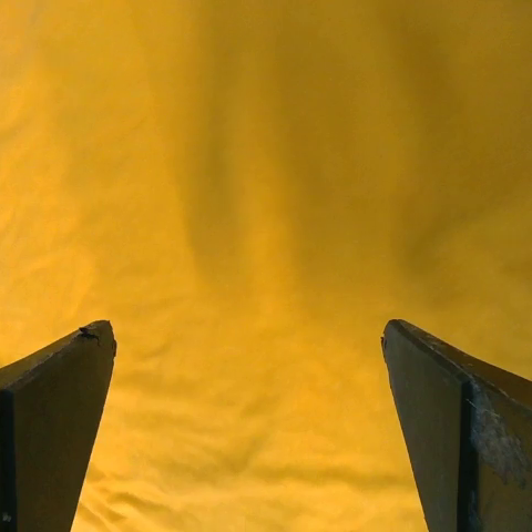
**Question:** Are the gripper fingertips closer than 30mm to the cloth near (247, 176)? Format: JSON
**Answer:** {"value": false}

